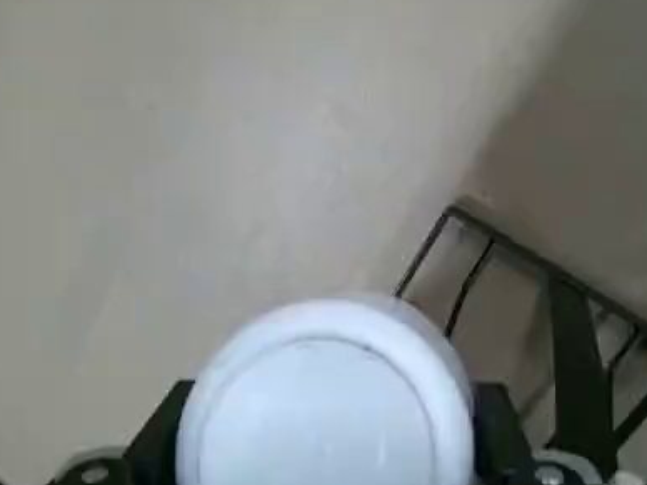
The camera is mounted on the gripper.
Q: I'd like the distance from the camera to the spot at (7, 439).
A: 16.7 inches
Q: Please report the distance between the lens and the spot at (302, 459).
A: 4.9 inches
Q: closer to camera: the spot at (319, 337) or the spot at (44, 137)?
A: the spot at (319, 337)
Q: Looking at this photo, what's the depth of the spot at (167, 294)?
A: 14.4 inches
